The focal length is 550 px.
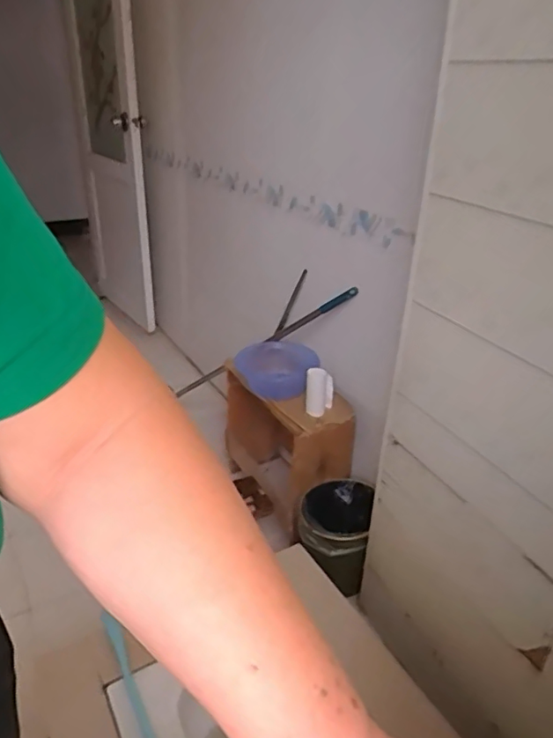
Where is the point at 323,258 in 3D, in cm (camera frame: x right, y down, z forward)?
(13.4, -31.4, 156.3)

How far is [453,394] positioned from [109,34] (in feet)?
7.197

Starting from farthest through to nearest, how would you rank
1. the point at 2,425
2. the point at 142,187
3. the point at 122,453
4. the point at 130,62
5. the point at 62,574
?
the point at 142,187, the point at 130,62, the point at 62,574, the point at 122,453, the point at 2,425

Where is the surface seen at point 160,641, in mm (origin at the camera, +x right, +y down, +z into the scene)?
(-57, 134, 270)

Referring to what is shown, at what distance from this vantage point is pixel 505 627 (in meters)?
0.966

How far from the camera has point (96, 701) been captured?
1.018m

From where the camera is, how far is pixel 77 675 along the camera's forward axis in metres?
1.048

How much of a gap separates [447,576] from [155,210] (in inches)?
81.70

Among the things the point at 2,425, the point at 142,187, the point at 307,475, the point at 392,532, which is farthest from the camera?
the point at 142,187

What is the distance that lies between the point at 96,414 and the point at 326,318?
1.377 metres

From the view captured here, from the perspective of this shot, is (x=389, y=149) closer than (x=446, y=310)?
No

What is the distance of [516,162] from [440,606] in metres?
0.878

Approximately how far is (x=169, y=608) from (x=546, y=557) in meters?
0.772

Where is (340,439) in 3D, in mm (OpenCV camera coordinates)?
(174, 191, 1501)

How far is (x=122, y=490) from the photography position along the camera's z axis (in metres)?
0.270

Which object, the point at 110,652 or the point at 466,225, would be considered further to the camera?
the point at 110,652

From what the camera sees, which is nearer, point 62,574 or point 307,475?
point 62,574

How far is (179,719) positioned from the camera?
99.7 centimetres

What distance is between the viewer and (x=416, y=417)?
3.621 feet

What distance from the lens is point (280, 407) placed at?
151.0cm

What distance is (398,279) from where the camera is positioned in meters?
1.204

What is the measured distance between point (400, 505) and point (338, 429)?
318 millimetres

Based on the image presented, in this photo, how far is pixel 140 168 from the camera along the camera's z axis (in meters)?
2.603
